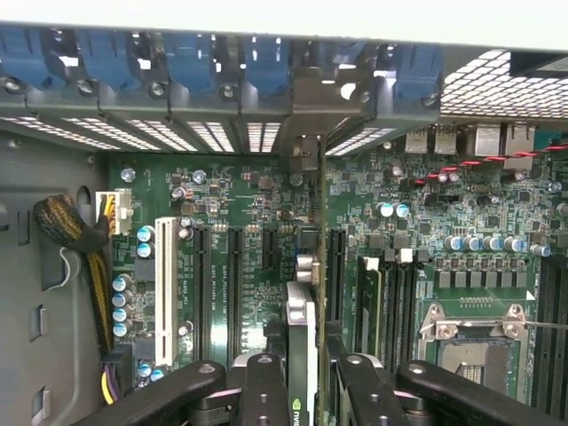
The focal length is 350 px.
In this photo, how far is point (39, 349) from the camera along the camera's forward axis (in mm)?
156

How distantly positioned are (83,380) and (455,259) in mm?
235

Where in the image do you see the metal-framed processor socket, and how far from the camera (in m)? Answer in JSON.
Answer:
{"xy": [470, 332], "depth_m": 0.229}

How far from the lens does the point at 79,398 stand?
189mm

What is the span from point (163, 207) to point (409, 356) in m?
0.184

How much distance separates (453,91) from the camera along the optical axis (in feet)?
0.482

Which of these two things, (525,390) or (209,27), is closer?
(209,27)

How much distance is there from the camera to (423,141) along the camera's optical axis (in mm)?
204

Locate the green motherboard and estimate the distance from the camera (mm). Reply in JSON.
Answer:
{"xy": [265, 194], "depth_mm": 216}

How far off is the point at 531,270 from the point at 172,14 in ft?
0.861

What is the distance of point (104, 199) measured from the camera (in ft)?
0.610

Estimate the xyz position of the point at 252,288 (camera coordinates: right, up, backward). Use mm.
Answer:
(-19, -45, -219)

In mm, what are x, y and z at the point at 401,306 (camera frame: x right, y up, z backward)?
(76, -57, -224)

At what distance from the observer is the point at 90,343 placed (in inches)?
7.90

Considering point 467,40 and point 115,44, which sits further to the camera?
point 115,44

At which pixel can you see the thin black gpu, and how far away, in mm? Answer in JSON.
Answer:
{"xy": [302, 323], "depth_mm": 138}

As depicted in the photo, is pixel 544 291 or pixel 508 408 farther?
pixel 544 291

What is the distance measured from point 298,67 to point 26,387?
0.556 feet

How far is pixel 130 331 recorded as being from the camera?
213 millimetres

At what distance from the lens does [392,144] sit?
0.705 ft
